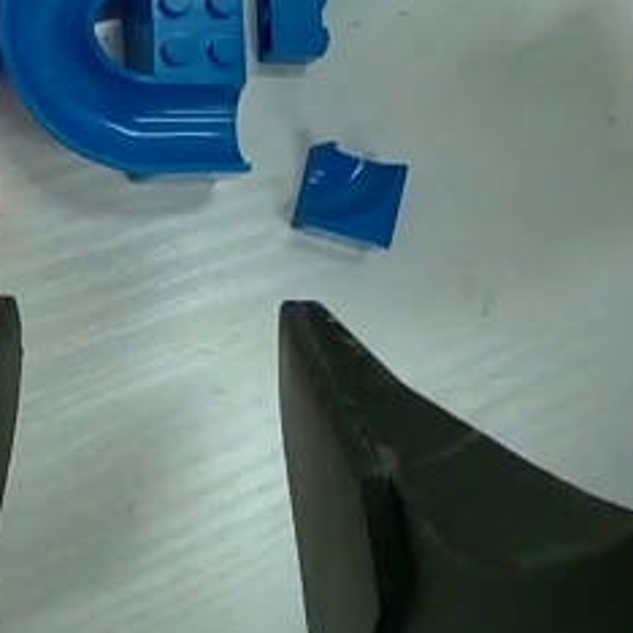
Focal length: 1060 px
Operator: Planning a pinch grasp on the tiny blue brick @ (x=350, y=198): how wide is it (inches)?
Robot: 0.7 inches
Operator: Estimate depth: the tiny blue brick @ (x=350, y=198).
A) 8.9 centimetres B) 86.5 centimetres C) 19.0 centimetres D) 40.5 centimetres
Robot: C
